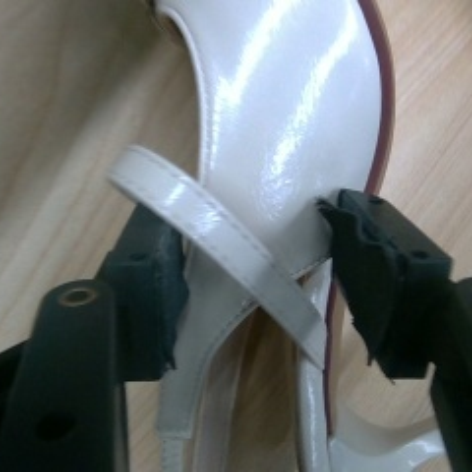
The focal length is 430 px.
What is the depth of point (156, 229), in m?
0.088
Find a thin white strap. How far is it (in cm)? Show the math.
Position in the image: (227, 244)
Edges: (125, 154), (324, 336)
Size in pixels = sqrt((324 - 125)^2 + (336 - 154)^2) = 270 px
Real size: about 5.8 cm
Distance from the camera = focal length * real size / size in pixels = 430 * 5.8 / 270 = 9.2 cm
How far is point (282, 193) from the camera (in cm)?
9.7
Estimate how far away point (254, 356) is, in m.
0.158
